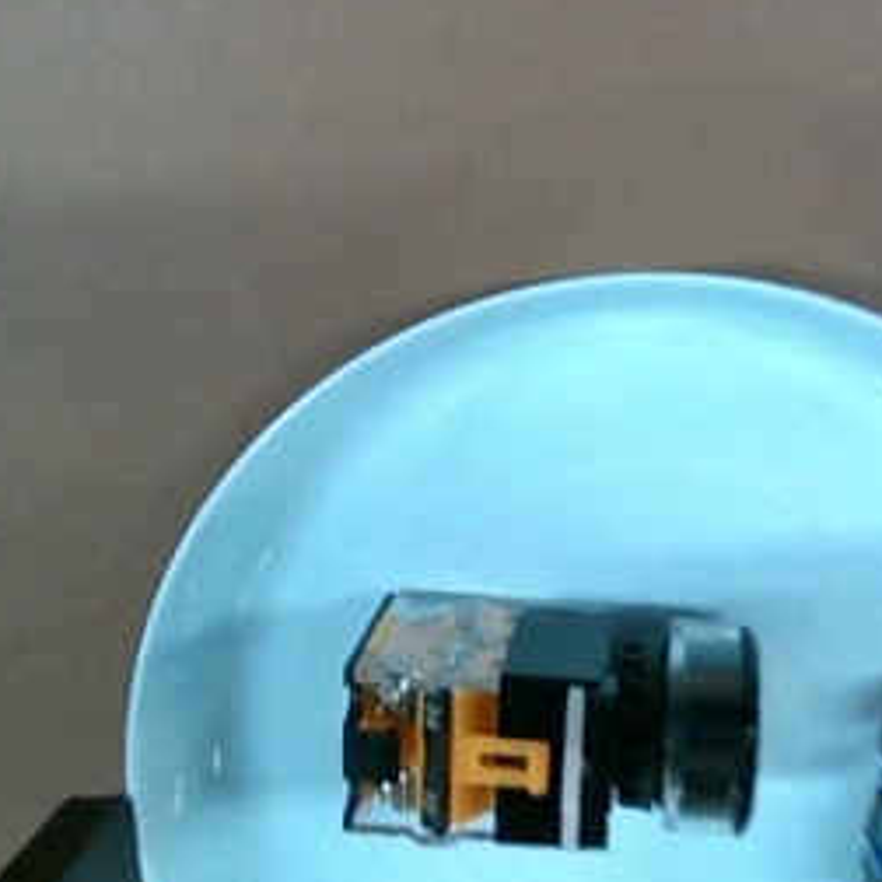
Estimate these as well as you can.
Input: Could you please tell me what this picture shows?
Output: A black and orange electrical switch with a clear-sided round end lies on a light blue-looking round plate, which rests on a brownish surface.
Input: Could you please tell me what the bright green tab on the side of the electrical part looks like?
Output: The tab is orange, not green.
Input: teleop here, will the orange switch at x=544, y=726 fit between the pads at 2.2 inches open? Answer yes or no.
Output: Yes
Input: Work out how far the orange switch at x=544, y=726 is from the camera's viewpoint.
Output: ~8.3 inches
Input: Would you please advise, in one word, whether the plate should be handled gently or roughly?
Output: Gently
